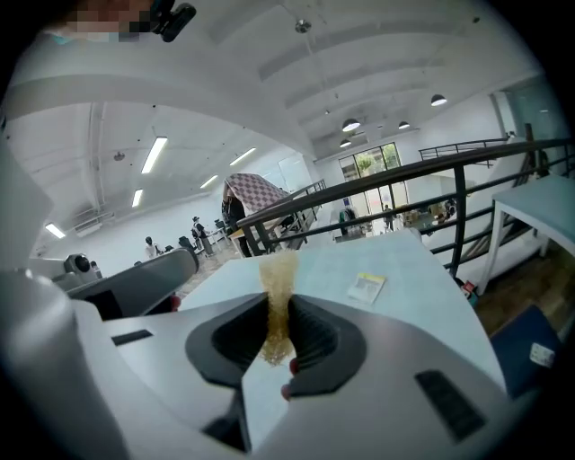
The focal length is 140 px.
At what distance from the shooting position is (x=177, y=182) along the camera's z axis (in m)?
4.896

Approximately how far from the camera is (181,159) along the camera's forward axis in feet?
11.998

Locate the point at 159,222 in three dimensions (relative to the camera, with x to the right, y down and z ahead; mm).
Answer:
(-4923, -276, 4480)

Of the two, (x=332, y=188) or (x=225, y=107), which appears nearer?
(x=332, y=188)

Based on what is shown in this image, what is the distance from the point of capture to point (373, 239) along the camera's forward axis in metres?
0.571

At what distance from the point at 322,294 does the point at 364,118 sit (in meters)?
6.978

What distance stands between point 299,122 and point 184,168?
4616 mm

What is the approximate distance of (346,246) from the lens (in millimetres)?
622

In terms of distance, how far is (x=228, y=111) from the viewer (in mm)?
1211

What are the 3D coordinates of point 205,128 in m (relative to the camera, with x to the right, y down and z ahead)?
(-2.045, -2.778, 2.938)

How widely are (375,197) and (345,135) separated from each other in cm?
326.7

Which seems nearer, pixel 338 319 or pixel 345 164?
pixel 338 319

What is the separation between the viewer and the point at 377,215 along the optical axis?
72.4cm

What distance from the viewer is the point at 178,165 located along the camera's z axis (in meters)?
3.852

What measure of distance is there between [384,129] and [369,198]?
3.233m

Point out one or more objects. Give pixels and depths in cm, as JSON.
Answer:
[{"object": "flat packet", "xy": [367, 286], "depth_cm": 35.8}]

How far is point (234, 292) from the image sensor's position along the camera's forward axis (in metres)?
0.621

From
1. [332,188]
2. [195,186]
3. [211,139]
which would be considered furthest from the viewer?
[195,186]
